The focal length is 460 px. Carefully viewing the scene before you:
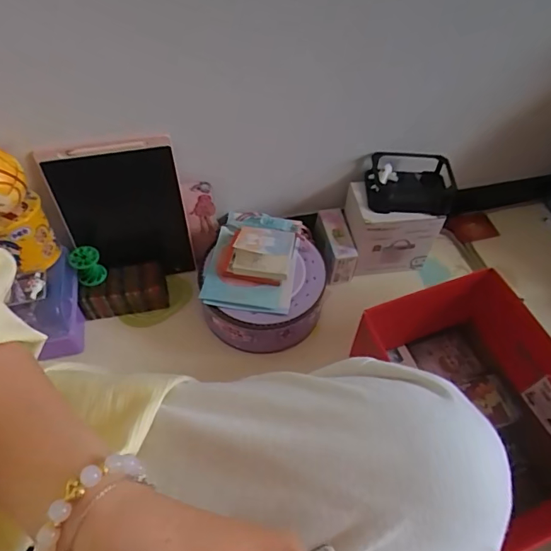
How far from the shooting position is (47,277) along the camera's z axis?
2.251 ft

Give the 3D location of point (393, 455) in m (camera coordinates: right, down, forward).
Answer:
(0.064, 0.098, 0.250)

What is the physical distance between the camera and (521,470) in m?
0.618

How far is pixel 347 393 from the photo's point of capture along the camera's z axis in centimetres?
28.3

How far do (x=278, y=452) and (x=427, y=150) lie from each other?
2.081ft

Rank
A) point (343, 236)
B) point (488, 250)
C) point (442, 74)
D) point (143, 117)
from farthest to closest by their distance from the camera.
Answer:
point (488, 250)
point (343, 236)
point (143, 117)
point (442, 74)

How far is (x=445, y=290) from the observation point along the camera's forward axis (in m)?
0.597

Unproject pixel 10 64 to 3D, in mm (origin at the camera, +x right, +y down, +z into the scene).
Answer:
(-310, -247, 539)

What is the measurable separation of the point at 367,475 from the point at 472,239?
745 mm

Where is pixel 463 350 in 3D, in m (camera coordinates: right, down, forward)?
(0.272, 0.108, 0.666)

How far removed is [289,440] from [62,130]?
0.543 metres

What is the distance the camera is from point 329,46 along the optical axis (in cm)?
48.1

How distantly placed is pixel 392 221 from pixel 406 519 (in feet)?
1.802

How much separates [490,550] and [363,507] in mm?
78

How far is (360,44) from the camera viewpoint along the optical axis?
47.7cm

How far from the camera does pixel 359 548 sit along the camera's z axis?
0.798 ft

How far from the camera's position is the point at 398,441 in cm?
25.3

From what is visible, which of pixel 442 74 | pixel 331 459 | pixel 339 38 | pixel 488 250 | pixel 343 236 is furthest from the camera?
pixel 488 250

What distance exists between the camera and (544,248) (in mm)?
864

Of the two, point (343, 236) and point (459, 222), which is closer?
point (343, 236)

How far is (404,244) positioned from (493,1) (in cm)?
38.7

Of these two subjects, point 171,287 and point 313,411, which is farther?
point 171,287

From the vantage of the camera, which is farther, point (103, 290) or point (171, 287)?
point (171, 287)
